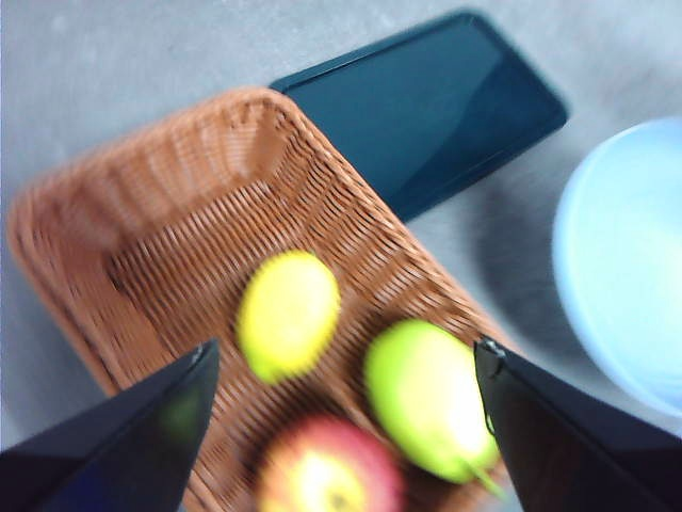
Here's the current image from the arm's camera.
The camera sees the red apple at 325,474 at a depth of 24.0 cm.
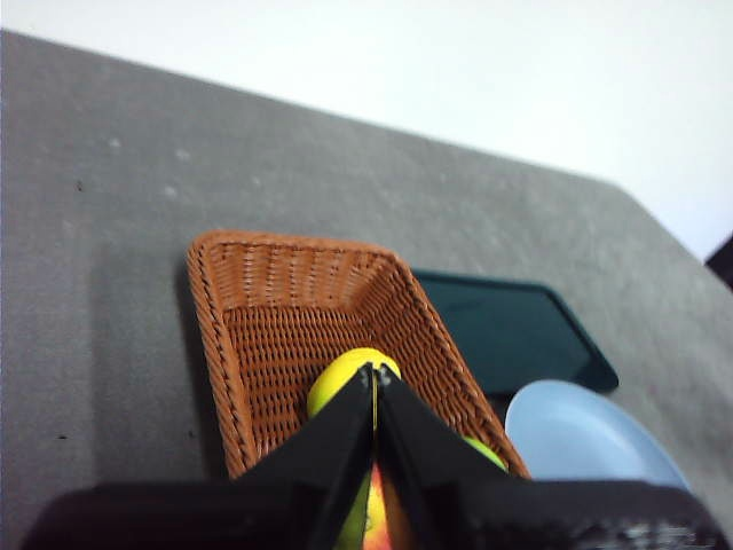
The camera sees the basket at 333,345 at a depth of 43.5 cm.
